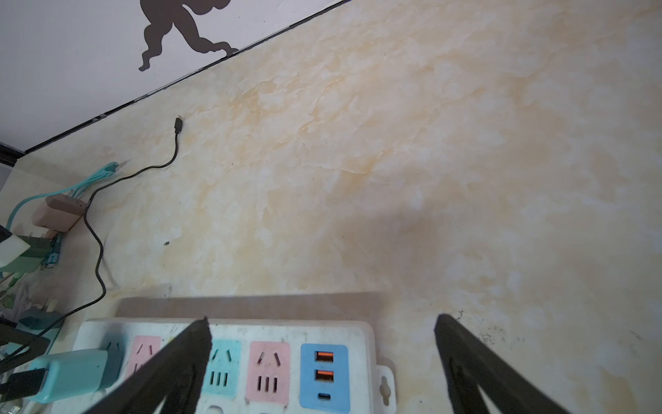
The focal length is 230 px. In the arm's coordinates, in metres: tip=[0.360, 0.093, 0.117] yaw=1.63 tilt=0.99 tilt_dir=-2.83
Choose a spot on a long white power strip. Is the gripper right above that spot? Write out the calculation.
Long white power strip: pixel (297, 367)
Where the gripper would land: (357, 326)
Offset right in the picture ≈ -0.043 m
Offset up in the picture ≈ -0.023 m
Picture right, in the arm's axes = (cos(yaw), sin(yaw)) = (cos(1.63), sin(1.63)) = (-0.059, 0.998)
Picture up, in the arm's axes = (-sin(yaw), cos(yaw)) = (-0.998, -0.059)
Move = offset right × picture right + offset up × picture up = -0.043 × (-0.059, 0.998) + (-0.023) × (-0.998, -0.059) = (0.025, -0.042) m
Goal = tip + move = (0.360, 0.093) + (0.025, -0.042) = (0.385, 0.051) m
Length of the move = √(0.025² + (-0.042)²) = 0.049 m
Lined up (within 0.02 m)? 0.049 ≥ 0.02, so no
